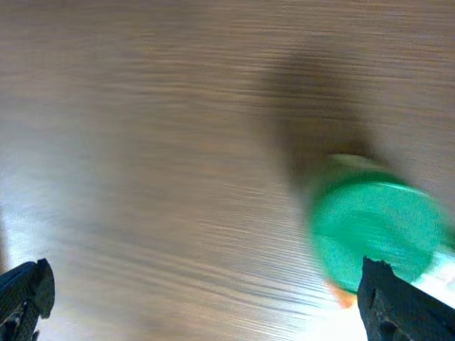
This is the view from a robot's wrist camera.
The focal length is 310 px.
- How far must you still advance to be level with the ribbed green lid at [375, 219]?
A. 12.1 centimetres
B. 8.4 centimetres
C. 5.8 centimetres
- C.
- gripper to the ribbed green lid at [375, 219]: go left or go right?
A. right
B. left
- A.
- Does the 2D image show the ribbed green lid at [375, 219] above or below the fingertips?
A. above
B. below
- A.
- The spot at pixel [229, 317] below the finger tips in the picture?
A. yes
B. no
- A.
